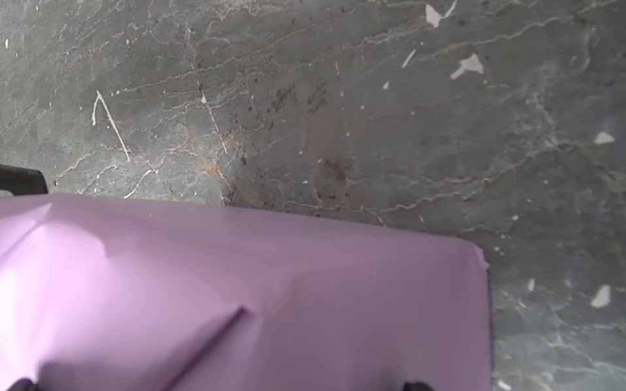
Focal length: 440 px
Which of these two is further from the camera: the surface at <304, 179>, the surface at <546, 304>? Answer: The surface at <304, 179>.
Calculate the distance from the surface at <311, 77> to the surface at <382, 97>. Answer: 3.7 cm.
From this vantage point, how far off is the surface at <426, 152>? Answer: 18.2 cm.
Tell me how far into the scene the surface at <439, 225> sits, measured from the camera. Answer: 18.0 cm.
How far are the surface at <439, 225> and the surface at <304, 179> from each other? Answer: 6.1 cm.
